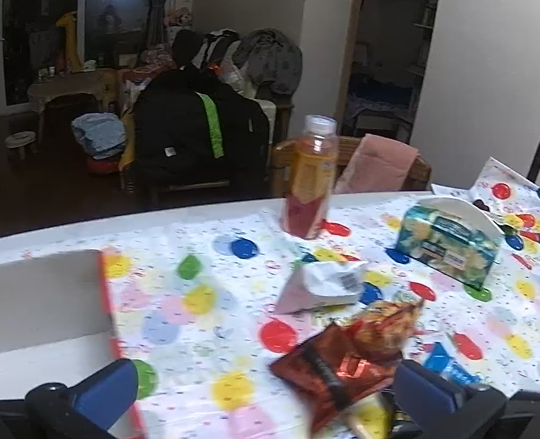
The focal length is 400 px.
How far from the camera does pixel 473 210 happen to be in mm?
525

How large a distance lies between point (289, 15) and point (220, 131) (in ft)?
2.859

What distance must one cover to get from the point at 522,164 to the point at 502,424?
1108 millimetres

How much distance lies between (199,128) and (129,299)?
154.5cm

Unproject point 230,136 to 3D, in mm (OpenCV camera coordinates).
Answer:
(-198, -419, 1958)

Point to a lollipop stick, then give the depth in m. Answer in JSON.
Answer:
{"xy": [366, 437], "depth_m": 0.307}

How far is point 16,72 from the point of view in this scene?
371.4 cm

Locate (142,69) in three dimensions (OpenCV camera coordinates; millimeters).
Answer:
(-1216, -1482, 3524)

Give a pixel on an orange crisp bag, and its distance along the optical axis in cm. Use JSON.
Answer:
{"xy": [387, 326], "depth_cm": 34.1}

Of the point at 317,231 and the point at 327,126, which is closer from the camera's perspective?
the point at 327,126

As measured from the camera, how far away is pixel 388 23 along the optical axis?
132.80 inches

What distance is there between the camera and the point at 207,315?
0.437 metres

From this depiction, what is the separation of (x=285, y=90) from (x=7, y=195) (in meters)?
1.823

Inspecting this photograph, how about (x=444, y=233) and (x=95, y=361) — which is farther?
(x=444, y=233)

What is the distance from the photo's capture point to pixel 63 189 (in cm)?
221.3

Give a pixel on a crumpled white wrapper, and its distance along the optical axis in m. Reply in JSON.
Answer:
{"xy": [324, 284], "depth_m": 0.473}

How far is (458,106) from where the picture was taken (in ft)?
3.746

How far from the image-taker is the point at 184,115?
183.8 centimetres

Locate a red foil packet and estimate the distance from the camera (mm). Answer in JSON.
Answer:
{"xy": [332, 379], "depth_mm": 317}

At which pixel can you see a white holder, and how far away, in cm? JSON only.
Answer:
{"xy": [450, 241], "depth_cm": 53.9}

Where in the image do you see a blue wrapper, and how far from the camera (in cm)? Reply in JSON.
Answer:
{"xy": [450, 366], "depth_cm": 33.7}

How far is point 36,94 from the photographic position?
284.3 centimetres

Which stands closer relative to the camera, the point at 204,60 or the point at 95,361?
the point at 95,361
